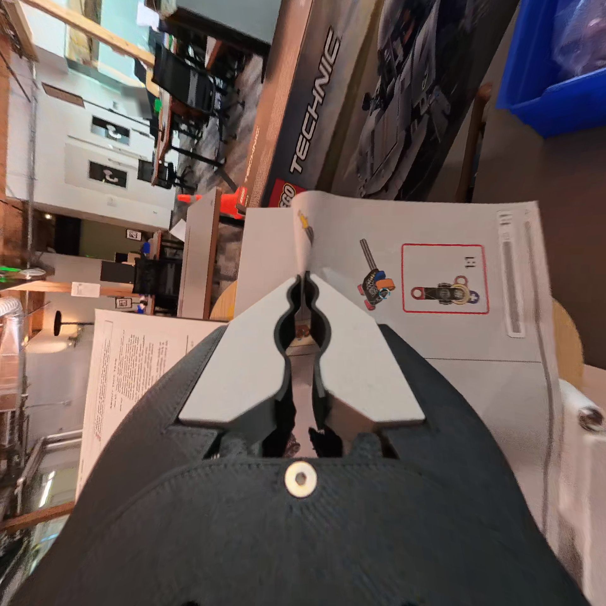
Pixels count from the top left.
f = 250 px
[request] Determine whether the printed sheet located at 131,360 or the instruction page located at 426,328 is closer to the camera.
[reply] The instruction page
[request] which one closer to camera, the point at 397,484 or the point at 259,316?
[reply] The point at 397,484
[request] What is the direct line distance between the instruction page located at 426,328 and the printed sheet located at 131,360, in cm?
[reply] 24.1 centimeters
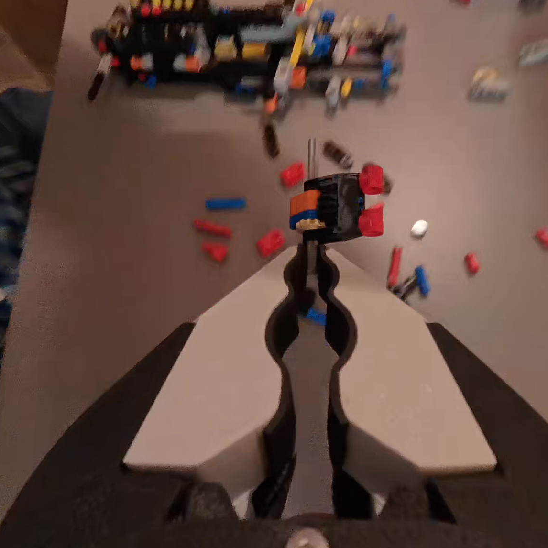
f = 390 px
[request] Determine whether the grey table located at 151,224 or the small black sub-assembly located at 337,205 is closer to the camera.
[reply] The small black sub-assembly
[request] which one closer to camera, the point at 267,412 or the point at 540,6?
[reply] The point at 267,412
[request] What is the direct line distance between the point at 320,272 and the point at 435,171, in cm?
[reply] 14.5 centimeters
